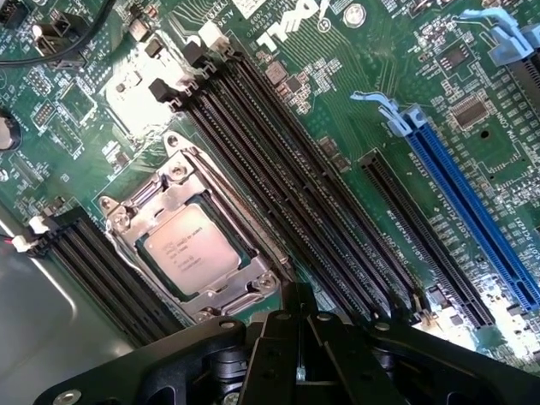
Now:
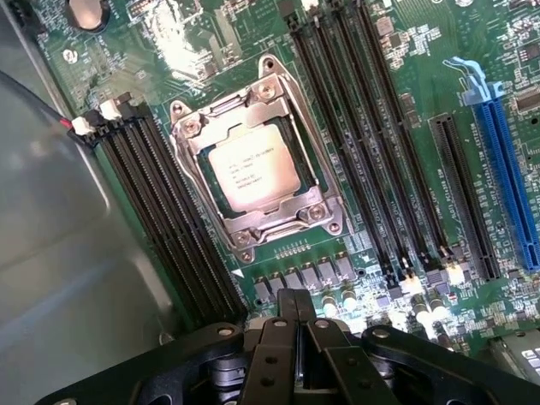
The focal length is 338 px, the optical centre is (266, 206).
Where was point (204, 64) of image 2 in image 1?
[116, 155]
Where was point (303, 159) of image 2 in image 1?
[236, 231]
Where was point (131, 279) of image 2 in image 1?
hidden
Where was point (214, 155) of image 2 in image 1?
[149, 244]
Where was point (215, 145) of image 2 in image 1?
[147, 233]
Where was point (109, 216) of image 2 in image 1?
[78, 315]
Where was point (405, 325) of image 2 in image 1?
hidden
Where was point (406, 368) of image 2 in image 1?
on the gripper
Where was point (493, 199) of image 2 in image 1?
[462, 232]
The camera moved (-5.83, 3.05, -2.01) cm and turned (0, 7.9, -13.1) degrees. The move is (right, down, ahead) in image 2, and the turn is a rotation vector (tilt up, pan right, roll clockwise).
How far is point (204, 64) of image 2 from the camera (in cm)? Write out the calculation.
Match in image 1: (116, 155)
Lens distortion: small
Without the rotation = (116, 155) rotated by (0, -7.9, 13.1) degrees = (74, 111)
Shift in x = 74 - 204 = -130 px
Pixels from centre = 74 - 266 = -192 px
Depth = (focal length * move right - pixels from centre * move ahead) / shift = (338 * (-5.83) - (-192) * (-2.01)) / (-130) = (-1970.54 - 385.92) / (-130) = -2356.46 / (-130) = 18.1 cm
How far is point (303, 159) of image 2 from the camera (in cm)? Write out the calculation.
Match in image 1: (236, 231)
Lens distortion: small
Without the rotation = (236, 231) rotated by (0, -7.9, 13.1) degrees = (183, 219)
Shift in x = 183 - 303 = -120 px
Pixels from centre = 183 - 266 = -83 px
Depth = (focal length * move right - pixels from centre * move ahead) / shift = (338 * (-5.83) - (-83) * (-2.01)) / (-120) = (-1970.54 - 166.83) / (-120) = -2137.37 / (-120) = 17.8 cm
